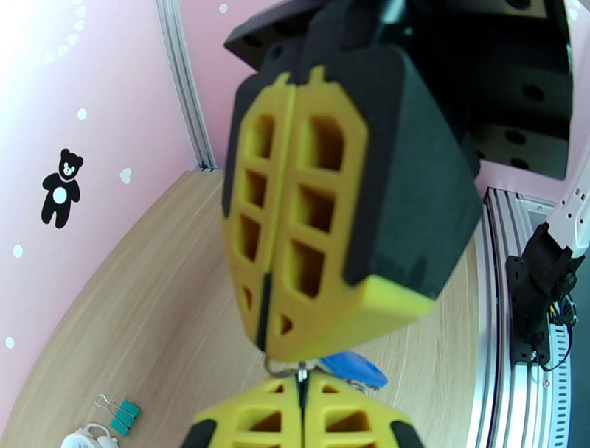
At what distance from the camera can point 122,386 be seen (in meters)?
0.34

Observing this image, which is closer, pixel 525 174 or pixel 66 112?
pixel 66 112

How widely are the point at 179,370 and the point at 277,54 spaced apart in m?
0.41

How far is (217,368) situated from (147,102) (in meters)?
0.58

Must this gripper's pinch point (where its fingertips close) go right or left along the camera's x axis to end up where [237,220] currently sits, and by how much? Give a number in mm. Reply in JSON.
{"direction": "left", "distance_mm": 18}

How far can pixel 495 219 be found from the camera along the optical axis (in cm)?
50.5

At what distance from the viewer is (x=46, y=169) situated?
1.294 feet

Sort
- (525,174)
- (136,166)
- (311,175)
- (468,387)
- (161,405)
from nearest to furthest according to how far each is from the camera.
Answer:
(311,175) < (468,387) < (161,405) < (525,174) < (136,166)

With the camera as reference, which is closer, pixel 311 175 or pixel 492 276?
pixel 311 175

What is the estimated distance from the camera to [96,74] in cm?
44.6

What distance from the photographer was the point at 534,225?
0.48 meters

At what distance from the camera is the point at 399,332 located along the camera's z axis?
375 mm

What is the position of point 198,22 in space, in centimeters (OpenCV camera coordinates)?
(-24.1, -48.2, 55.3)

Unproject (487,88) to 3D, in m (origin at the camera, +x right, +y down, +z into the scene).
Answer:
(0.043, -0.033, 0.056)

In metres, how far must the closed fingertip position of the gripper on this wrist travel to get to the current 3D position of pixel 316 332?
0.04

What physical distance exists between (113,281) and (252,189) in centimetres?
56.9

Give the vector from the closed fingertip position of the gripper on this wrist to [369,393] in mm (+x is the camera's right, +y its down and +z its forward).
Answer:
(76, 142, 229)

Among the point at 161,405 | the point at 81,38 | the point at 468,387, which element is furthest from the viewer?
the point at 81,38

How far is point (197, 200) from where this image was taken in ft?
2.16

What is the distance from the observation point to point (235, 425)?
0.197 feet

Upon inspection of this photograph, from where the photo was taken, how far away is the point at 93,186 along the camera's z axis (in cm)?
51.1

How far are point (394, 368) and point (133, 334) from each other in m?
0.39

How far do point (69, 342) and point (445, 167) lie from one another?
0.61 meters

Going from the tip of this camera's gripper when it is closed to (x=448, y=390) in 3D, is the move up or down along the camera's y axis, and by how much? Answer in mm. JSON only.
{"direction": "down", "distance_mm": 143}

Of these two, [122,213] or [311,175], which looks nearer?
[311,175]

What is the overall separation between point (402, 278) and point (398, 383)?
0.33 metres

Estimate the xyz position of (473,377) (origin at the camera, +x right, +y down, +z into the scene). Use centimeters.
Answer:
(21.1, 18.1, 30.4)
